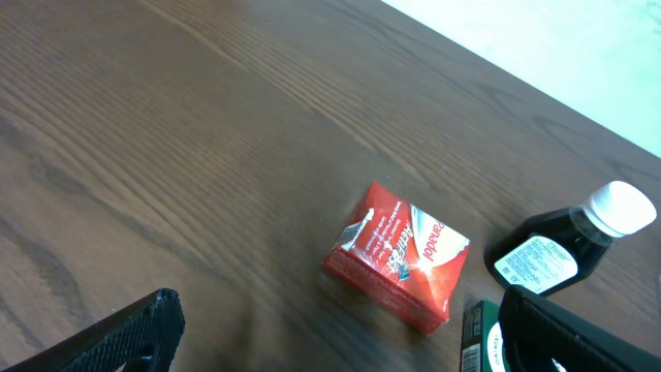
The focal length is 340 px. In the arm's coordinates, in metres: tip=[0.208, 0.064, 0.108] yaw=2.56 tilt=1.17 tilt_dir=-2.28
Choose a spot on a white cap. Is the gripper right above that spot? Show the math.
White cap: at (621, 209)
Going straight down, the gripper lands: below the picture
Error right in the picture ~ 0.181 m
Error up in the picture ~ 0.082 m
Picture right, in the arm's axes = (cos(yaw), sin(yaw)) = (cos(2.56), sin(2.56)) = (-0.836, 0.549)
Picture up, in the arm's axes = (-sin(yaw), cos(yaw)) = (-0.549, -0.836)
Move = error right * picture right + error up * picture up = 0.181 * (-0.836, 0.549) + 0.082 * (-0.549, -0.836) = (-0.196, 0.031) m
New position = tip + move = (0.208, 0.064) + (-0.196, 0.031) = (0.012, 0.095) m
Length of the move = sqrt((-0.196)**2 + 0.031**2) = 0.198 m
Lined up (within 0.02 m)? 0.198 >= 0.02, so no
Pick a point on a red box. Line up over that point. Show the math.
Red box: at (398, 254)
Going straight down, the gripper lands: below the picture
Error right in the picture ~ 0.072 m
Error up in the picture ~ 0.072 m
Picture right, in the arm's axes = (cos(yaw), sin(yaw)) = (cos(2.56), sin(2.56)) = (-0.836, 0.549)
Picture up, in the arm's axes = (-sin(yaw), cos(yaw)) = (-0.549, -0.836)
Move = error right * picture right + error up * picture up = 0.072 * (-0.836, 0.549) + 0.072 * (-0.549, -0.836) = (-0.100, -0.021) m
New position = tip + move = (0.208, 0.064) + (-0.100, -0.021) = (0.108, 0.043) m
Length of the move = sqrt((-0.100)**2 + (-0.021)**2) = 0.102 m
Lined up to begin with (within 0.02 m)? 0.102 >= 0.02, so no
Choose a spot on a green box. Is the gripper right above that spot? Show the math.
Green box: at (477, 336)
Going straight down, the gripper lands: below the picture
Error right in the picture ~ 0.130 m
Error up in the picture ~ 0.030 m
Picture right, in the arm's axes = (cos(yaw), sin(yaw)) = (cos(2.56), sin(2.56)) = (-0.836, 0.549)
Picture up, in the arm's axes = (-sin(yaw), cos(yaw)) = (-0.549, -0.836)
Move = error right * picture right + error up * picture up = 0.130 * (-0.836, 0.549) + 0.030 * (-0.549, -0.836) = (-0.125, 0.046) m
New position = tip + move = (0.208, 0.064) + (-0.125, 0.046) = (0.083, 0.110) m
Length of the move = sqrt((-0.125)**2 + 0.046**2) = 0.133 m
Lined up (within 0.02 m)? 0.133 >= 0.02, so no
